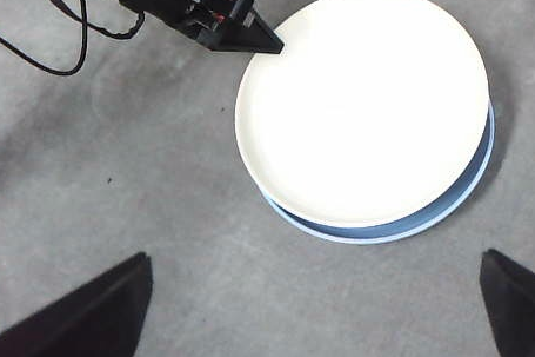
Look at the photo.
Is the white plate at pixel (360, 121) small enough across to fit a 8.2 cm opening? nope
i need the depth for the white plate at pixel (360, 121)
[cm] 43.1
